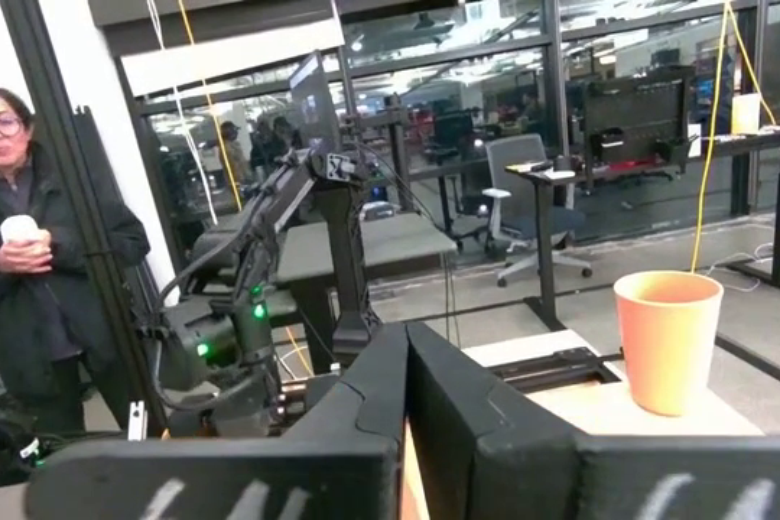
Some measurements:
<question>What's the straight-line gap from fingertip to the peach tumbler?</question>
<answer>41.6 cm</answer>
